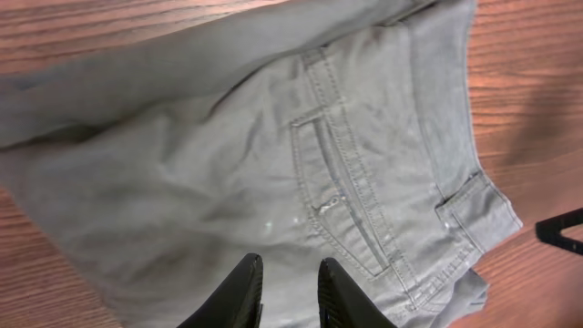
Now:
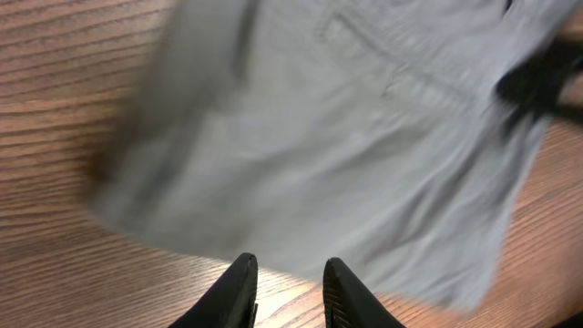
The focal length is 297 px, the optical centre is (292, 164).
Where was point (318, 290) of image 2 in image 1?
hidden
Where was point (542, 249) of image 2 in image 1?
[540, 274]
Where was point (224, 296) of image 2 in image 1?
on the gripper
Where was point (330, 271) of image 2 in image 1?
on the gripper
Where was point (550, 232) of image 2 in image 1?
[548, 258]
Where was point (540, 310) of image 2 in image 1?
out of view
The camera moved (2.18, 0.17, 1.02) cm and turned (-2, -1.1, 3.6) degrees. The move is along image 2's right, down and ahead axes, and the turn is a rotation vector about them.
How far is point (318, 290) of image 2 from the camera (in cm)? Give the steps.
Same point in image 1: hidden, so can't triangulate
Estimated depth ≈ 23.8 cm
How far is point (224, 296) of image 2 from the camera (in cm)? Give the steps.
Same point in image 1: it moves with the camera, so can't triangulate
Estimated depth ≈ 6.5 cm
